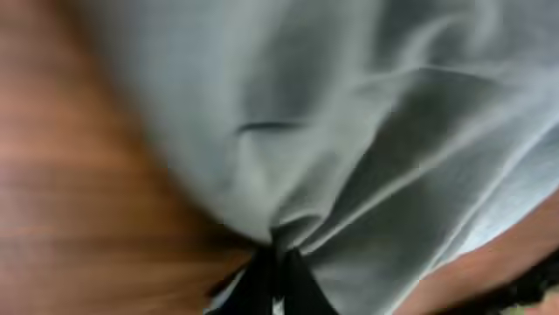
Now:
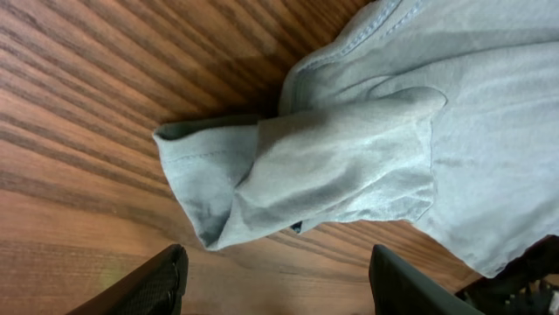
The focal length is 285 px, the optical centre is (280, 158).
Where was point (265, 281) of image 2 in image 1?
out of view
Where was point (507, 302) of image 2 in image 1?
out of view
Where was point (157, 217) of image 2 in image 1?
out of view
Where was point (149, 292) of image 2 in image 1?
on the gripper
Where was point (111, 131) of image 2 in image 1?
out of view
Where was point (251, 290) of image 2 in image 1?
out of view
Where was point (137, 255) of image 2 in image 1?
out of view
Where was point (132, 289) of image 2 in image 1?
on the gripper
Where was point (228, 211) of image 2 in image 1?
out of view
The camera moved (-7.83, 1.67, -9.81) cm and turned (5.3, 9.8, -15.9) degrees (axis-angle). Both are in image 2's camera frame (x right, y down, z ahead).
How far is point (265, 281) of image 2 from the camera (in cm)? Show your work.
In image 1: out of view, so can't triangulate
Depth ≈ 23.4 cm
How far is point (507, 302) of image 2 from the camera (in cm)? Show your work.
In image 1: out of view, so can't triangulate
Depth ≈ 46.4 cm
